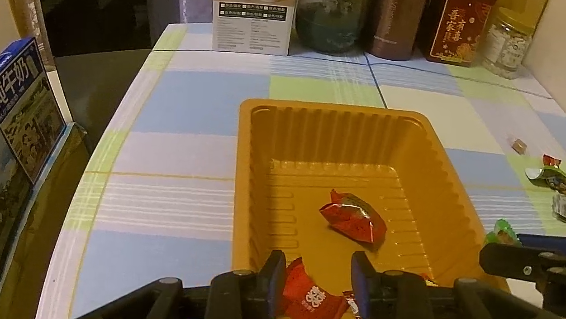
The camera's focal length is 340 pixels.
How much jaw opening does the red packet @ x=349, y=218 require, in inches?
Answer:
1.4 inches
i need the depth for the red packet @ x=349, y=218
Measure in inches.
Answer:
12.1 inches
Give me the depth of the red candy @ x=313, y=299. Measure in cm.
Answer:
24.4 centimeters
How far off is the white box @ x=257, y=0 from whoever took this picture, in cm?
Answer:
47.4 centimeters
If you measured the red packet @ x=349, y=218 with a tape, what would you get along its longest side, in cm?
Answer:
6.5 centimeters
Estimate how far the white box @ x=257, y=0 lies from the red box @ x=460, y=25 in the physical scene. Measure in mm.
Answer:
385 millimeters
